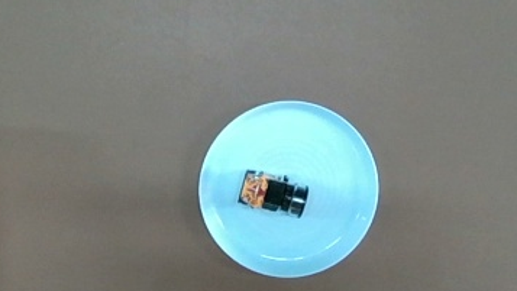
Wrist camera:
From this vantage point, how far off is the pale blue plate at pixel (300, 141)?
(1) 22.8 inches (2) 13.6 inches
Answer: 1
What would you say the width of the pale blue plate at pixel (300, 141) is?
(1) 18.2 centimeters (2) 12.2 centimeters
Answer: 1
